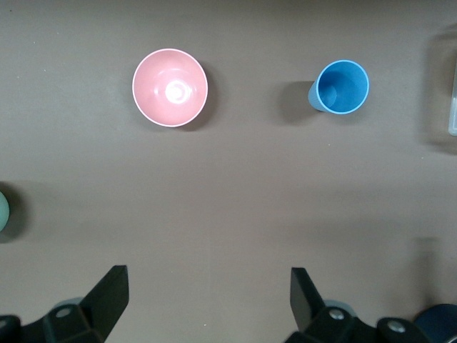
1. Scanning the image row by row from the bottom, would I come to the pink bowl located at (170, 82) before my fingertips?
No.
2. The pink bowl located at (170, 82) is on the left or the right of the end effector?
Left, I think.
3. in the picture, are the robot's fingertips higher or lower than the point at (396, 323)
In the picture, the robot's fingertips appear higher than the point at (396, 323).
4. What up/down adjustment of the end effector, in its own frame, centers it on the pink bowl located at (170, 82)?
It's 18.9cm up.
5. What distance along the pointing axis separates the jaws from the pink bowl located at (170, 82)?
The pink bowl located at (170, 82) is 39.3cm ahead.
